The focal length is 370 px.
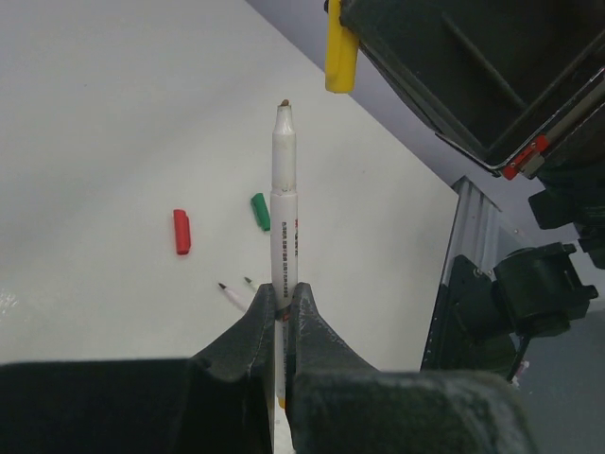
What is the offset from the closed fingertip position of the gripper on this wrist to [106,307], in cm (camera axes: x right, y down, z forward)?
(-14.3, 3.3, 12.6)

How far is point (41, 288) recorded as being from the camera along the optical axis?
0.846ft

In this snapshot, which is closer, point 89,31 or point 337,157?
point 89,31

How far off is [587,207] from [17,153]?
15.94 inches

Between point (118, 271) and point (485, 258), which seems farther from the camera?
point (485, 258)

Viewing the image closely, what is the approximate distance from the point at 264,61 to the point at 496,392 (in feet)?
1.875

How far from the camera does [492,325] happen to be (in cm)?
43.4

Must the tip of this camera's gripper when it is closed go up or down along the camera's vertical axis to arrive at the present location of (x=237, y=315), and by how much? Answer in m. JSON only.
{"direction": "down", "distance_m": 0.051}

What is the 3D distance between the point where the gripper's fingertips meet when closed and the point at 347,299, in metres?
0.262

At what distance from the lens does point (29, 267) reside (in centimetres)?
26.0

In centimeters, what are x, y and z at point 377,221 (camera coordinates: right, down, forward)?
(9.4, -1.1, 49.2)

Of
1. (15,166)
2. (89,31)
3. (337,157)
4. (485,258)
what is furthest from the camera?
(485,258)

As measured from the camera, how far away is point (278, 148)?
12.4 cm

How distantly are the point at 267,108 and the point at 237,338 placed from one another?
1.429ft

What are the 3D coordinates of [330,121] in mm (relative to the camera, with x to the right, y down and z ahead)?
(34, -162, 548)

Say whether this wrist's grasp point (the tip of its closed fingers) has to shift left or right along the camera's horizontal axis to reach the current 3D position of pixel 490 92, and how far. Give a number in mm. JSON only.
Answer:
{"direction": "right", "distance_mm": 80}

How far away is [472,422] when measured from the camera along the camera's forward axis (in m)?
0.031

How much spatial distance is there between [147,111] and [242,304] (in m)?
0.225

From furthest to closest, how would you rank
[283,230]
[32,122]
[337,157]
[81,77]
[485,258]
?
[485,258] → [337,157] → [81,77] → [32,122] → [283,230]

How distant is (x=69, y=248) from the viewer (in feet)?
0.918

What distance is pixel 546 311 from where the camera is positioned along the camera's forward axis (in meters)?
0.364

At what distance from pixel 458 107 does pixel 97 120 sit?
0.332m

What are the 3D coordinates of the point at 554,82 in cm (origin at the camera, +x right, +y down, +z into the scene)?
(9.3, -5.5, 13.7)

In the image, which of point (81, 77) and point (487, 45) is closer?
point (487, 45)

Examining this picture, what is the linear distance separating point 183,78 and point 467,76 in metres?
0.378

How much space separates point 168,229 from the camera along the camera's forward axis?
13.00 inches

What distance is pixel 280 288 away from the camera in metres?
0.138
